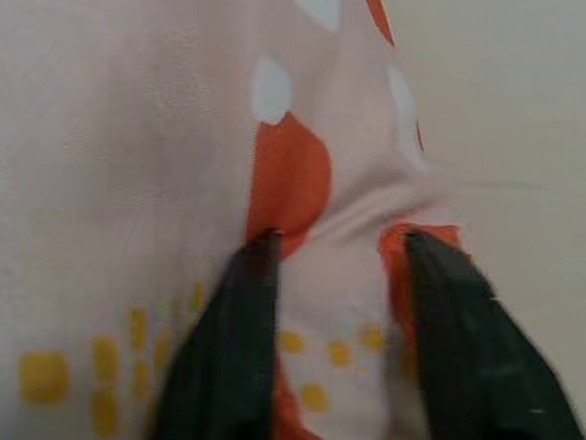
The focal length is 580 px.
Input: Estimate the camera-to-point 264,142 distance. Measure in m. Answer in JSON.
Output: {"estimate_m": 0.103}
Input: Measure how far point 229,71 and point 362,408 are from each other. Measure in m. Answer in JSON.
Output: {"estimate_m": 0.065}
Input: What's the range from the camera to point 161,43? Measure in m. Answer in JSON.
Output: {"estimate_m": 0.081}
